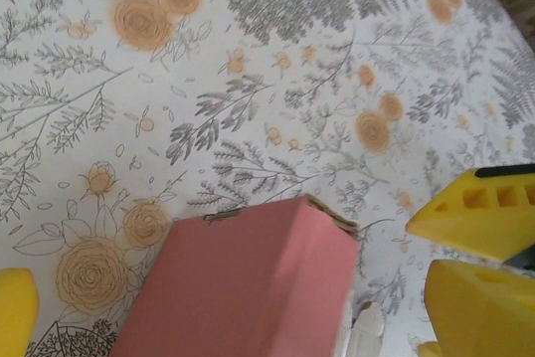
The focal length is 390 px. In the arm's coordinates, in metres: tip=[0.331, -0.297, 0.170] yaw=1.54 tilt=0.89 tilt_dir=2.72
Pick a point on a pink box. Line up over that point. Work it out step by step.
Pink box: pixel (243, 298)
Going straight down, the gripper lands at: (115, 281)
Error right in the picture ≈ 0.022 m
Error up in the picture ≈ -0.005 m
Picture right, in the arm's axes = (cos(yaw), sin(yaw)) = (cos(1.54), sin(1.54)) = (0.031, 1.000)
Picture up, in the arm's axes = (-sin(yaw), cos(yaw)) = (-1.000, 0.031)
Move = error right · picture right + error up · picture up = 0.022 · (0.031, 1.000) + (-0.005) · (-1.000, 0.031) = (0.006, 0.022) m
New position = tip + move = (0.331, -0.297) + (0.006, 0.022) = (0.337, -0.275) m
Length of the move = √(0.006² + 0.022²) = 0.023 m
Lined up before the move (within 0.02 m)? 0.023 ≥ 0.02, so no
